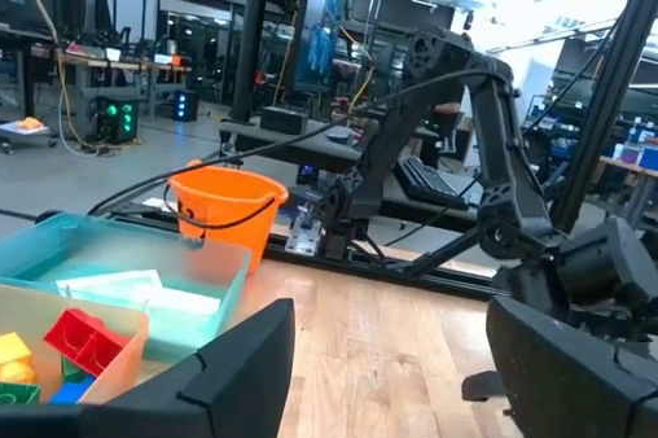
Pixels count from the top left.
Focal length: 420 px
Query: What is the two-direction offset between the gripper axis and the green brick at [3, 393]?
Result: left 261 mm; down 152 mm
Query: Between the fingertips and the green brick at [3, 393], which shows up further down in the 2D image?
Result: the green brick at [3, 393]
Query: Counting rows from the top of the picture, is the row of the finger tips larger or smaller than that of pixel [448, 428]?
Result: smaller
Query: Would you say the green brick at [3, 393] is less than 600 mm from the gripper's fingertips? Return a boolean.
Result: true
